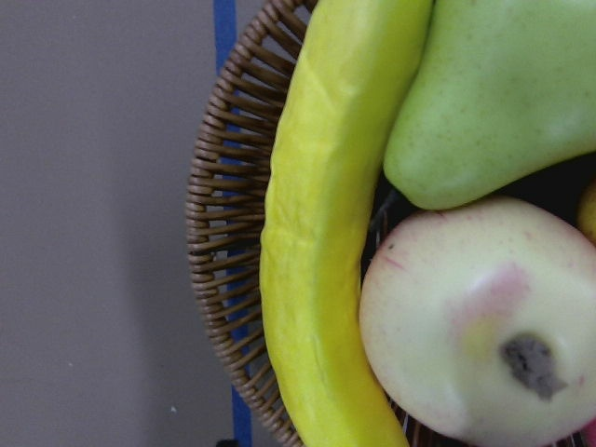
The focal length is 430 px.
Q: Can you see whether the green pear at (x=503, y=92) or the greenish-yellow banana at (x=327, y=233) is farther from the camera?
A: The greenish-yellow banana
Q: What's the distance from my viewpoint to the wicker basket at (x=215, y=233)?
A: 16.9 cm
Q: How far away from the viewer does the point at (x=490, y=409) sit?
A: 11.4 cm
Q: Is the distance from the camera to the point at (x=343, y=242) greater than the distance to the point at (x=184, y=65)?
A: No
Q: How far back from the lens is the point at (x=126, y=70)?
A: 20.1 cm
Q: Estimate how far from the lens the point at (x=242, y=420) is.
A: 23.1 cm
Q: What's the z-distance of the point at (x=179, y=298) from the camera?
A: 22.2 cm
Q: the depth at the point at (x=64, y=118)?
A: 21.2 cm
